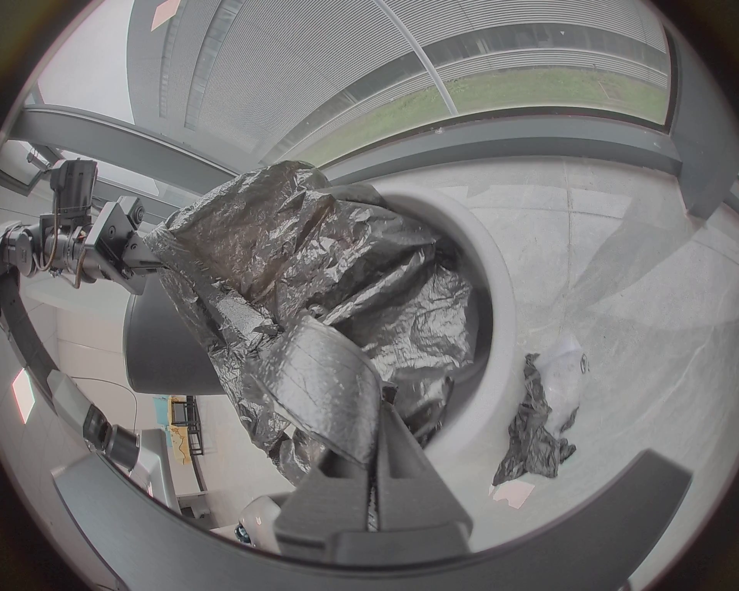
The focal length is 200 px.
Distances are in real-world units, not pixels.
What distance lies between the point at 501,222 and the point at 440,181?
0.166 meters

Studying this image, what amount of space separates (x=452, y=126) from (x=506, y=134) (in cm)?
12.3

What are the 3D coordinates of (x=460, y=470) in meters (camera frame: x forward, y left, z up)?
(0.248, -0.156, -0.293)

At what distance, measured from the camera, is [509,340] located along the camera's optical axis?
0.262 ft

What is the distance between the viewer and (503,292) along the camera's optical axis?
0.283 feet

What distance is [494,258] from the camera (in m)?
0.092

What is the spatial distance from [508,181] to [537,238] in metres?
0.124

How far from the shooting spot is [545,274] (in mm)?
235

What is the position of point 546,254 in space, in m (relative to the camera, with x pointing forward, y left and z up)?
(0.236, -0.272, 0.062)

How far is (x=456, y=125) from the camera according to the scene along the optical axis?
0.316 metres

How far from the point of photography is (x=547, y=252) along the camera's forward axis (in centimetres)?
23.5

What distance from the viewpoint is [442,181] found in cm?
37.3

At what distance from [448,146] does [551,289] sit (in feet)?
1.070

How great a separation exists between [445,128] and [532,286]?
1.201ft

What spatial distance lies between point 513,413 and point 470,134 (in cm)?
49.3

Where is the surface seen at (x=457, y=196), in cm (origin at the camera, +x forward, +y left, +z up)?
(34.8, -17.6, 19.6)

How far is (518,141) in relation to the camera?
0.244 m

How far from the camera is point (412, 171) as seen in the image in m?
0.430
